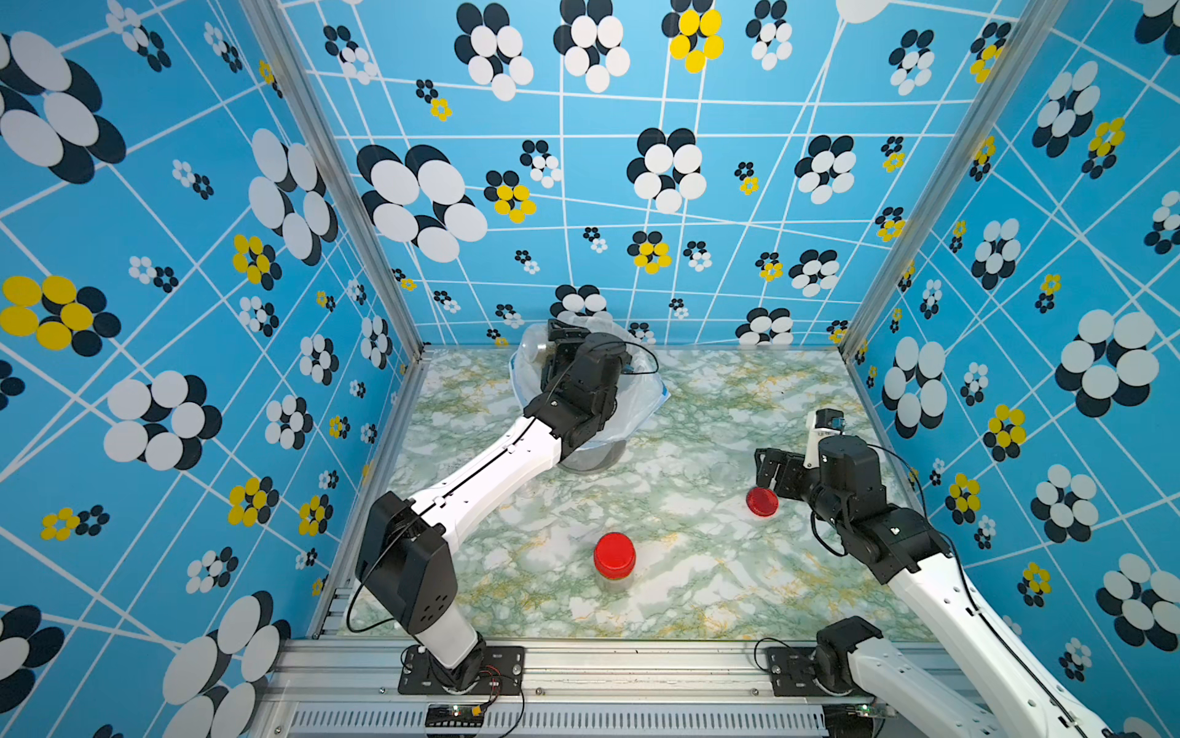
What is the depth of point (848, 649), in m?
0.633
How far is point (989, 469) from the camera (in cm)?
81.5
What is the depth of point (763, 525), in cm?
91.8
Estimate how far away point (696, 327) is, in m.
1.237
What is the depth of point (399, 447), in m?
1.055
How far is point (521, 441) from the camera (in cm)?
53.7
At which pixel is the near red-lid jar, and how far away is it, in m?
(614, 555), 0.753 m
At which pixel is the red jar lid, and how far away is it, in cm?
(764, 502), 92.9 cm
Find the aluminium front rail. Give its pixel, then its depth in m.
(566, 691), 0.741 m
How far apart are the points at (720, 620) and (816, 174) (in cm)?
88.1
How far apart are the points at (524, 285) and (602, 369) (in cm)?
58.9
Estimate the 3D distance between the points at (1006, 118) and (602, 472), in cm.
98.3
